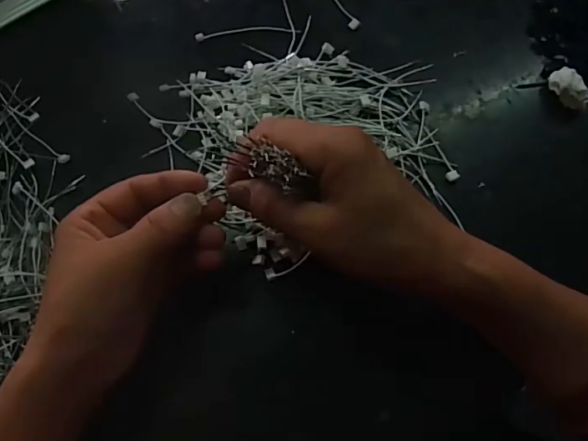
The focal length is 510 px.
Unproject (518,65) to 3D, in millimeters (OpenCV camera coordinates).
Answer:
(197, -139, 398)

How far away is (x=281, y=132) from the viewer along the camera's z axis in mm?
249

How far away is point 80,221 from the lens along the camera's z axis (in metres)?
0.259

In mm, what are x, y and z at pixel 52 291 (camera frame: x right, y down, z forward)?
(-120, 33, 233)

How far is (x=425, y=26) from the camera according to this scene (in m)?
0.399

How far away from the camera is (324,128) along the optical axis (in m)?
0.243

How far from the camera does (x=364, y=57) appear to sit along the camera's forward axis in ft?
1.247

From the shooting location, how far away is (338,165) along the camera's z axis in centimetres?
23.9

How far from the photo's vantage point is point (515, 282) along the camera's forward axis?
0.249m

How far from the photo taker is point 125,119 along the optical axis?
1.182 feet

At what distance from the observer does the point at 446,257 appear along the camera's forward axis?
24.2 centimetres

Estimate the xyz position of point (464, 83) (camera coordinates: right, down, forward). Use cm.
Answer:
(13.7, -11.1, 38.0)
